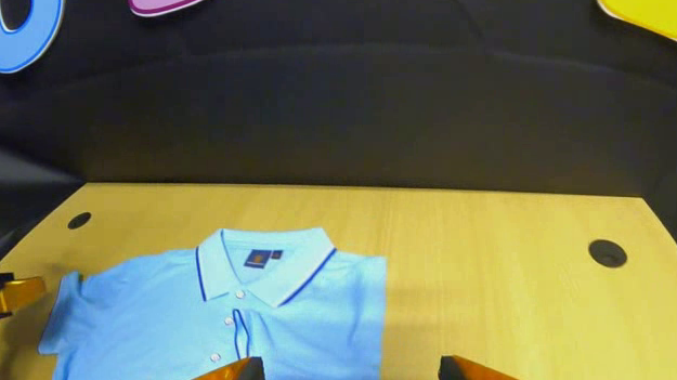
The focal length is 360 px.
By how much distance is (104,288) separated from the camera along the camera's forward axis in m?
0.375

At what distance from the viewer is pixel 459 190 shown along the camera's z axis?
48.8 cm

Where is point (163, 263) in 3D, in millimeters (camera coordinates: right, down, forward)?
(-233, 107, 409)

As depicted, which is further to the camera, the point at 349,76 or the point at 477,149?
the point at 477,149

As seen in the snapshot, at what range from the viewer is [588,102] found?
326mm

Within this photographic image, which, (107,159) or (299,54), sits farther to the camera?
(107,159)

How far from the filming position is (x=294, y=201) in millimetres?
508

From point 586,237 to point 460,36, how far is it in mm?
317

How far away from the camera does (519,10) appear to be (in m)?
0.270

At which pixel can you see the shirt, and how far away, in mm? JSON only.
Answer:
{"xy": [163, 332], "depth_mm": 302}

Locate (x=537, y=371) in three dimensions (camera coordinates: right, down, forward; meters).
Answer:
(0.170, 0.174, 0.222)

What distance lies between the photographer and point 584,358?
21.9cm

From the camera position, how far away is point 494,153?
0.420 m

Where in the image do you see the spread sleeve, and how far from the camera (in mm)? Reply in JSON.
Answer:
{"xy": [63, 316], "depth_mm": 316}

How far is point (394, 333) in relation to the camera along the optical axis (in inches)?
11.34

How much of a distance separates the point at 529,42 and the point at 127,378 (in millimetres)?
561

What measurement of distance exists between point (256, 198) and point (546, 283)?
0.421 m

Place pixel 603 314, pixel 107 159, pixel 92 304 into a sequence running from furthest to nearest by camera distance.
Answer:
pixel 107 159, pixel 92 304, pixel 603 314

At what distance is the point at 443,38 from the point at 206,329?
1.353 feet
